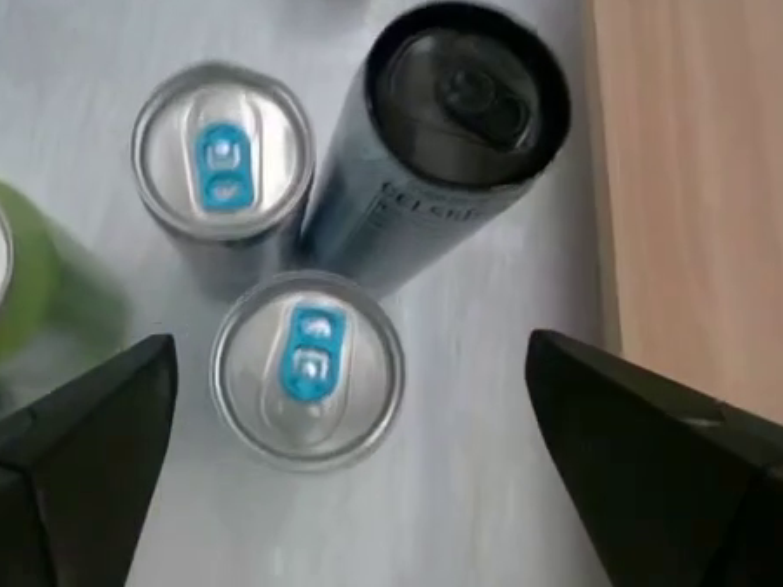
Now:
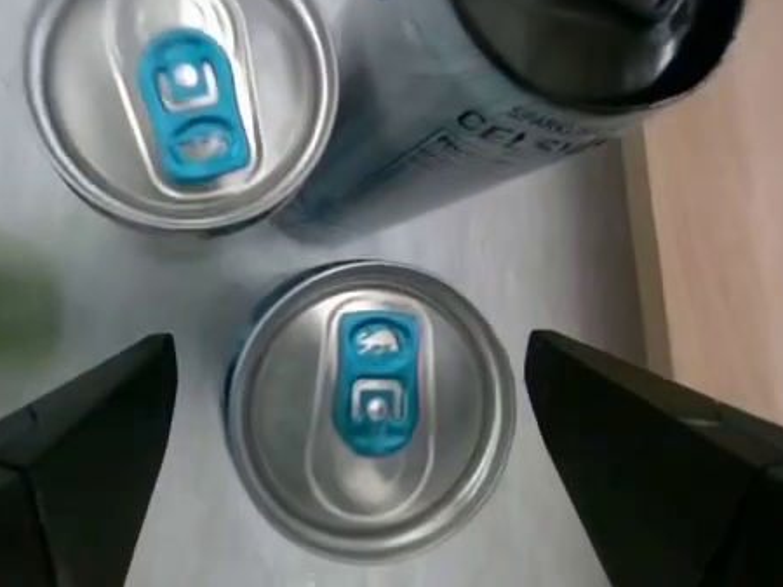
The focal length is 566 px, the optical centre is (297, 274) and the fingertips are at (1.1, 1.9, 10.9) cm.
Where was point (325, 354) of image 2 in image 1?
[280, 331]
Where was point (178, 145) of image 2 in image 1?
[212, 187]
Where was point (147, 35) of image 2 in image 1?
[203, 125]
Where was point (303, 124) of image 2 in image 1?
[291, 182]
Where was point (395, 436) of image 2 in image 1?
[321, 391]
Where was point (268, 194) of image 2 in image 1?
[263, 222]
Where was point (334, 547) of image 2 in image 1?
[282, 465]
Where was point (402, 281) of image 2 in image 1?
[338, 290]
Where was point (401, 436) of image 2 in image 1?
[325, 392]
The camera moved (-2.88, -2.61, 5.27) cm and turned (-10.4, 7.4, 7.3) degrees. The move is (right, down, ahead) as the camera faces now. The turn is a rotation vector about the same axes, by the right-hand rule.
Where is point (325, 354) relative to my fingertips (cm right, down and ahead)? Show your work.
Same point in image 1: (280, 331)
Lens distortion: small
With the camera's turn undone = (280, 331) rotated by (10.4, -7.4, -7.3) degrees = (207, 235)
Shift in y = 235 − 354 = -119 px
Pixels from centre = 235 − 274 = -39 px
Depth = (focal length × move down − pixels from centre × move ahead) / shift = (566 × (-2.61) − (-39) × 5.27) / (-119) = (-1477.26 − (-205.53)) / (-119) = -1271.73 / (-119) = 10.7 cm
Right of the camera = (x − centre x) × depth / focal length = (325 − 297) × 10.7 / 566 = 0.5 cm
Down from the camera = (y − centre y) × depth / focal length = (354 − 274) × 10.7 / 566 = 1.5 cm
Offset = (right, down, depth) − fingertips = (0.5, 1.5, 10.7) − (1.1, 1.9, 10.9) = (-0.6, -0.4, -0.2) cm
Would the fingertips close on that exact spot? yes
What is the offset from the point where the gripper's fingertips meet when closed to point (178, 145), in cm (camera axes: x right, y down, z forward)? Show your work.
Same point in image 1: (212, 187)
Lens distortion: small
With the camera's turn undone = (212, 187) rotated by (10.4, -7.4, -7.3) degrees = (111, 91)
Shift in x = 111 − 178 = -67 px
Pixels from centre = 111 − 297 = -186 px
Depth = (focal length × move right − pixels from centre × move ahead) / shift = (566 × (-2.88) − (-186) × 5.27) / (-67) = (-1630.08 − (-980.22)) / (-67) = -649.86 / (-67) = 9.7 cm
Right of the camera = (x − centre x) × depth / focal length = (178 − 297) × 9.7 / 566 = -2.0 cm
Down from the camera = (y − centre y) × depth / focal length = (145 − 274) × 9.7 / 566 = -2.2 cm
Offset = (right, down, depth) − fingertips = (-2.0, -2.2, 9.7) − (1.1, 1.9, 10.9) = (-3.1, -4.1, -1.2) cm
Would the fingertips close on that exact spot? no
